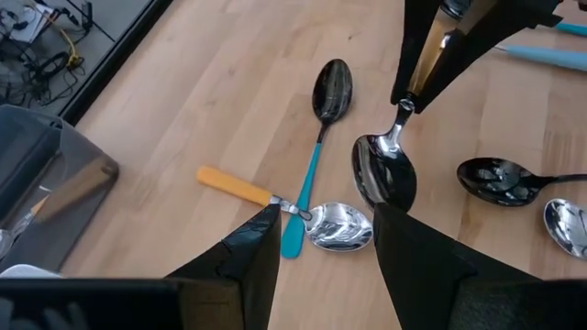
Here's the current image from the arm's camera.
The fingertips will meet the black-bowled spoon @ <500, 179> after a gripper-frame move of 0.141 metres right, 0.027 metres down and 0.107 metres forward.
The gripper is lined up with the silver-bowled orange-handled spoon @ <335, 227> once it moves 0.021 metres right and 0.069 metres down.
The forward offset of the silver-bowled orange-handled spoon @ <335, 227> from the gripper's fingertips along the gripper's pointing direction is 0.108 metres.
